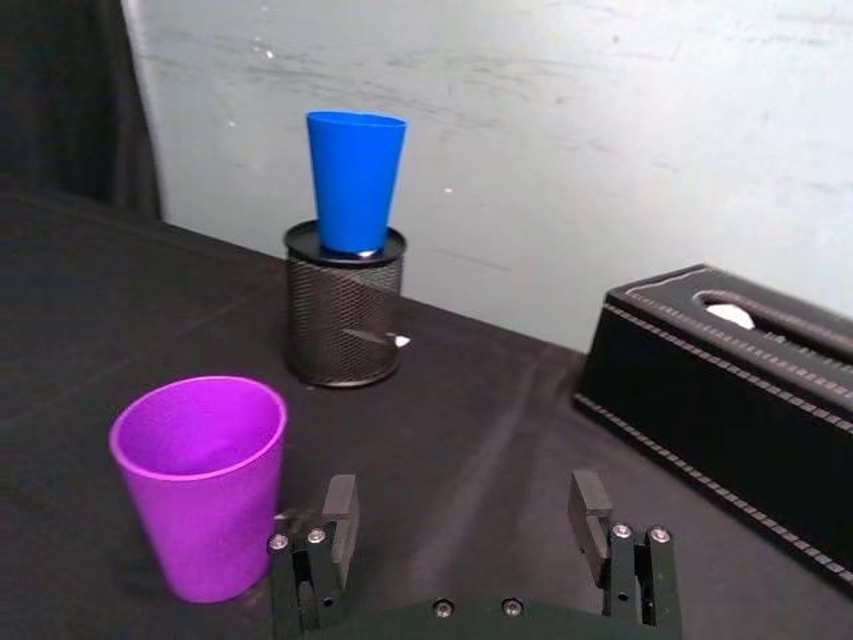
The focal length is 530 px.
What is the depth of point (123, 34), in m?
0.885
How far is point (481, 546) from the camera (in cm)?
26.6
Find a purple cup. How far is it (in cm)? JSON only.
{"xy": [204, 482], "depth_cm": 17.5}
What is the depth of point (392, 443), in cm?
32.7
